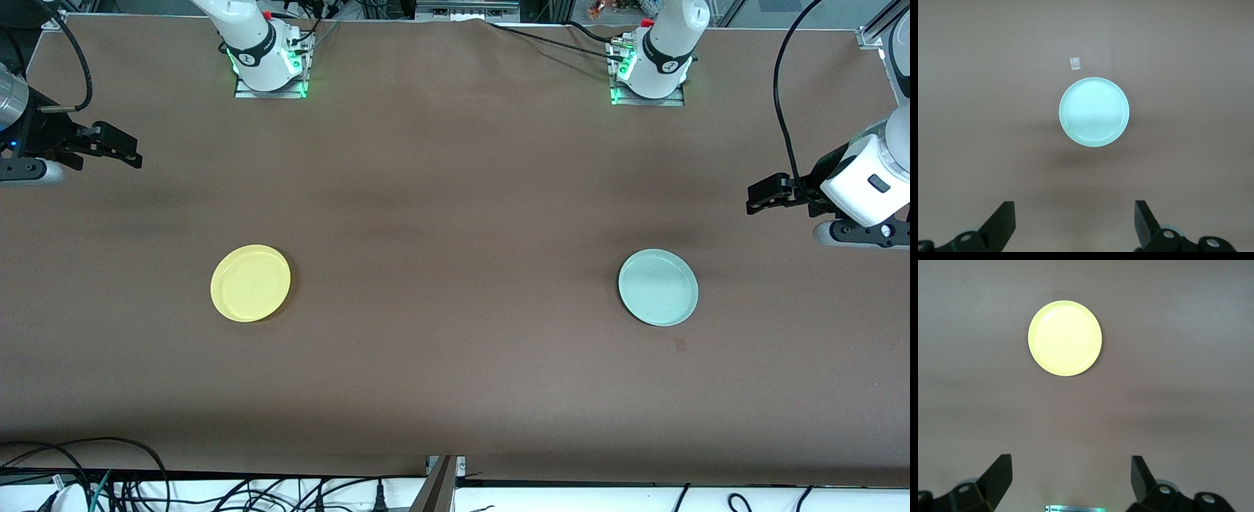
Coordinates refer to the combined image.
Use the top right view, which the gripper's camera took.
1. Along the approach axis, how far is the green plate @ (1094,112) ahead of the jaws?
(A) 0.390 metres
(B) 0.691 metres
(A)
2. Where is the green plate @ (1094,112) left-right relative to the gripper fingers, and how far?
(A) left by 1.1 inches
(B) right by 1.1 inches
(B)
